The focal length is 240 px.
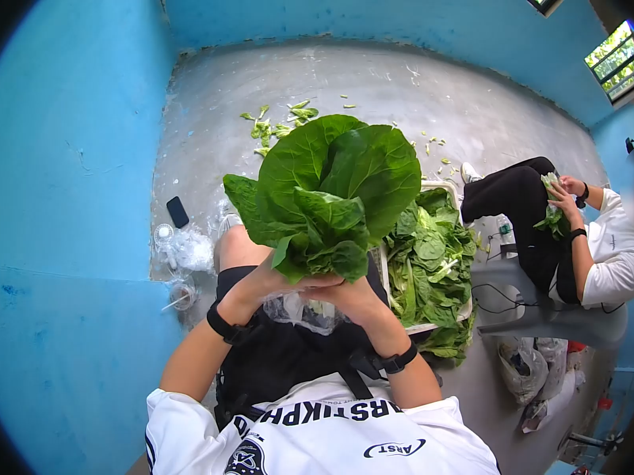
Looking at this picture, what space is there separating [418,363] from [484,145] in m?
1.560

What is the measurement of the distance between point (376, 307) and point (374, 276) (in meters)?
0.176

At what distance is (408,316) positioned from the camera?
2.448ft

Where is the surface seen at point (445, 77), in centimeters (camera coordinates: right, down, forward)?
(97.7, -123.6, 137.2)

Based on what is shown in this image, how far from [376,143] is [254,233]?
0.637ft

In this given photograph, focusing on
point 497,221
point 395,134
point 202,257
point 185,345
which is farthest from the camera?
point 497,221

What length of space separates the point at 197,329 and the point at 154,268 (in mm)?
798

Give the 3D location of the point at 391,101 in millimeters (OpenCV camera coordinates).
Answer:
(435, -808, 1232)

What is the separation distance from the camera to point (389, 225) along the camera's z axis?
0.840 ft

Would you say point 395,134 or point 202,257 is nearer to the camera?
point 395,134

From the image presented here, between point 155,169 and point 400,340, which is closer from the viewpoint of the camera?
point 400,340

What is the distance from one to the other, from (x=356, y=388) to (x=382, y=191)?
34.3 centimetres

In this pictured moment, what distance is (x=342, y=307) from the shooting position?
31.4cm

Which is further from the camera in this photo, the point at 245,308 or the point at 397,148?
the point at 245,308

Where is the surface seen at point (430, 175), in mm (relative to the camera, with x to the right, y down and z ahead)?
(599, -329, 1162)

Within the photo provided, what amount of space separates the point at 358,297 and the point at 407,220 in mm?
461

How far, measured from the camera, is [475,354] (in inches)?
36.37

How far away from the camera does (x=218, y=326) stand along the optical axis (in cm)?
30.1

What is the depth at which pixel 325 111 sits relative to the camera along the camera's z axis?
1.151 metres

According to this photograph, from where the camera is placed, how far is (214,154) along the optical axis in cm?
106.1

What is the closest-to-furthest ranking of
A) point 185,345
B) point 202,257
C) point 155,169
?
point 185,345 → point 202,257 → point 155,169

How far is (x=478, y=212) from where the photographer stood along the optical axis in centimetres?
93.8

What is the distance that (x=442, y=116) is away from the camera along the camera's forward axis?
1256 millimetres
